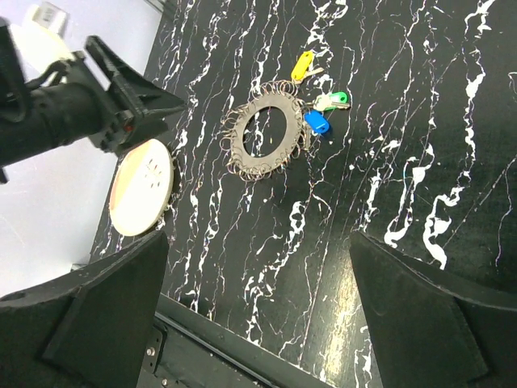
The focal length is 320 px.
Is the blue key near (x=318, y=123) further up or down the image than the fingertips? In the image, the blue key near (x=318, y=123) appears further up.
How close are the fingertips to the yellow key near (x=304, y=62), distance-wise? Close to 41.3 cm.
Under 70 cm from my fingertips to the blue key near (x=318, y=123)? Yep.
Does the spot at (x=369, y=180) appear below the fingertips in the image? Nope.
